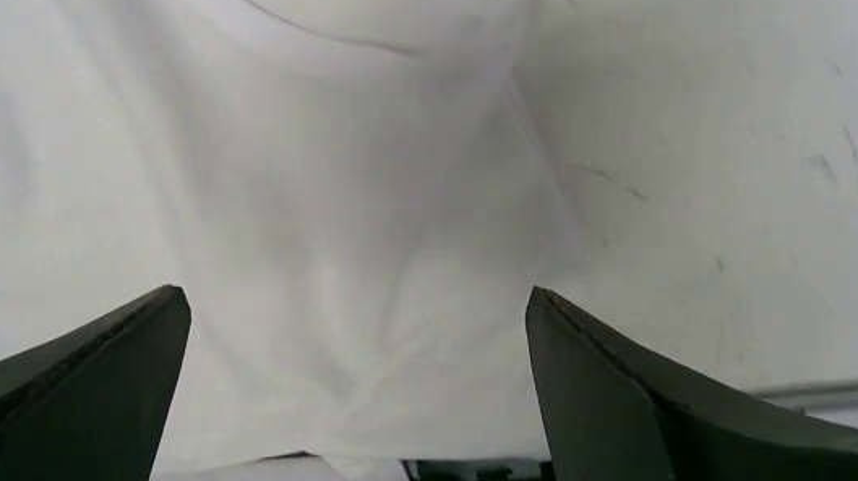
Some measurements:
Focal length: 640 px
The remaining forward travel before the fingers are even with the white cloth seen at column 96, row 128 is 0.11 metres.
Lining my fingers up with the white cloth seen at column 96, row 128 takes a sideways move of 0.11 metres left.
